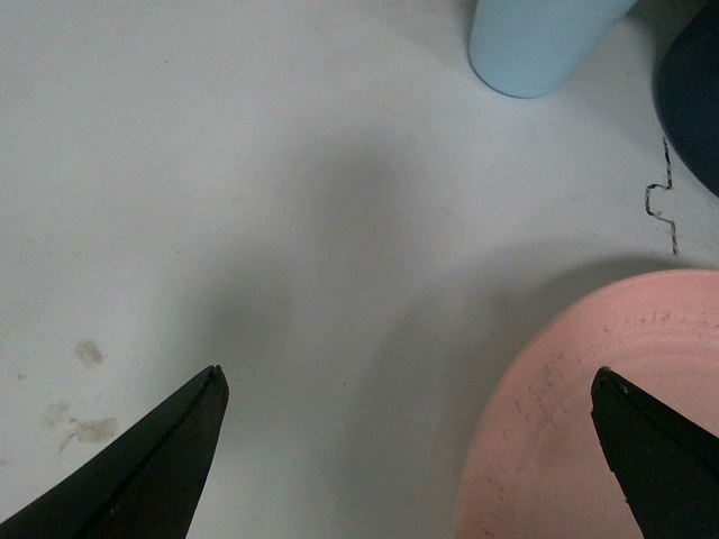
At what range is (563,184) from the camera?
23.0 cm

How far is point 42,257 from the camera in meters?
0.198

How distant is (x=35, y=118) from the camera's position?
0.727ft

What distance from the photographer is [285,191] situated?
0.713ft

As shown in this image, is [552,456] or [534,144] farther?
[534,144]

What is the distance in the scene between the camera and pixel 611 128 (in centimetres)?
24.5

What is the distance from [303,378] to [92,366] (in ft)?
0.286

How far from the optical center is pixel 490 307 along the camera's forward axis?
20.4cm

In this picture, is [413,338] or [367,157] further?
[367,157]

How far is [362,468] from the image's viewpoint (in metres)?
0.178

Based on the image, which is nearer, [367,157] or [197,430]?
[197,430]

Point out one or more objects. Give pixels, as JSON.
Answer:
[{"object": "pink plate", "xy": [551, 438]}]

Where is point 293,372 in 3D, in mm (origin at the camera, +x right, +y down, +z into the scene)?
(-27, 40, 188)

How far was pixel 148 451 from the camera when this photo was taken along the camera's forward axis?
72 mm

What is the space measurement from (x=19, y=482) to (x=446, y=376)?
17.0cm

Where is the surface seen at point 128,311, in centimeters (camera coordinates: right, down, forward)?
(-9.9, 1.5, 19.2)

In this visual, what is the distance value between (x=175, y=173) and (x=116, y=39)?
0.093 meters

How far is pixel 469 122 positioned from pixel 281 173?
103 millimetres
